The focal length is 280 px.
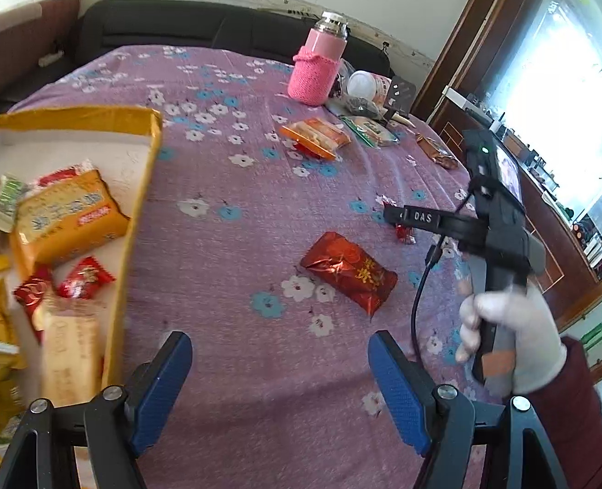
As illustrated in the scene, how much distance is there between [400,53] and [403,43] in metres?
0.079

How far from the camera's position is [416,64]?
1.535 m

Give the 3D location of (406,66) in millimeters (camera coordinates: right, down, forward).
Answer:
(726, -1196, 1545)

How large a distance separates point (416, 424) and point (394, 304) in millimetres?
186

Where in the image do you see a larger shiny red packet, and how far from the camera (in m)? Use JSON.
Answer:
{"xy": [348, 272], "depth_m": 0.216}

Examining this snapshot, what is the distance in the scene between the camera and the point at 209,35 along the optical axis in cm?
110.5

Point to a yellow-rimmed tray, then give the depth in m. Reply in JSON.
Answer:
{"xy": [120, 154], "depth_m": 0.235}

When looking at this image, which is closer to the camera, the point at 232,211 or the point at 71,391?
the point at 71,391

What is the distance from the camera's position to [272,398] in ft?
0.501

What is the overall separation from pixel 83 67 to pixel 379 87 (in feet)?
2.092

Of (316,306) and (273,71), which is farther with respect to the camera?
(273,71)

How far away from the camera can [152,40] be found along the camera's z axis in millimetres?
1022

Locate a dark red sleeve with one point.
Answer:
(593, 426)

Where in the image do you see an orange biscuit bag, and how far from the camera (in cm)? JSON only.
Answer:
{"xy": [67, 220], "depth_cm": 15.1}

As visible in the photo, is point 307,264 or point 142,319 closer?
point 142,319

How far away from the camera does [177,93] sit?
0.327m

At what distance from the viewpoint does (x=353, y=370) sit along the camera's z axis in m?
0.186

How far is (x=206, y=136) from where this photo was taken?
303mm

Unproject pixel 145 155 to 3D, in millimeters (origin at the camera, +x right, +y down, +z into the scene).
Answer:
(-155, -93, 246)

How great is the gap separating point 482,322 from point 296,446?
177 mm

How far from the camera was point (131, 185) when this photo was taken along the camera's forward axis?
0.711 feet
